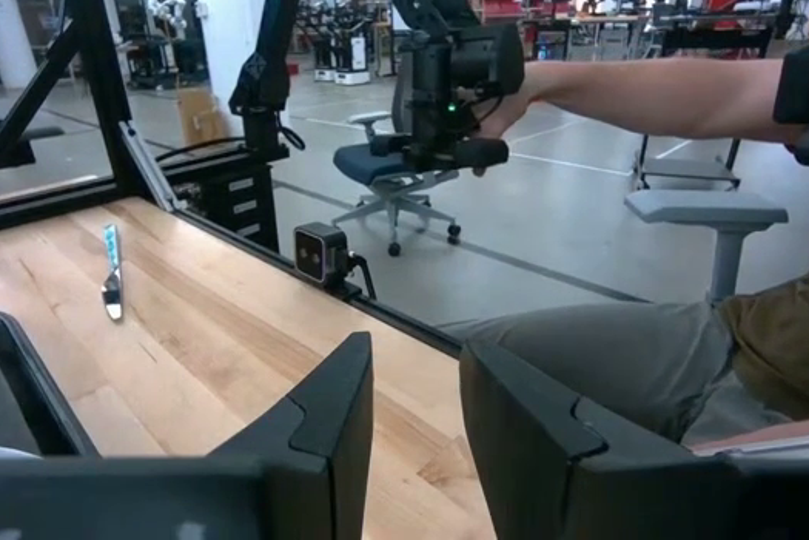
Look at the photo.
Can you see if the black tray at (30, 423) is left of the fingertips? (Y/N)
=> Y
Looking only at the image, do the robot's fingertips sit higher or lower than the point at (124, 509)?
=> higher
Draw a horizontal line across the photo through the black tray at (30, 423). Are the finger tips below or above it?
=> above
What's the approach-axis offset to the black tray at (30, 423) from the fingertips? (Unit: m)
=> 0.161 m
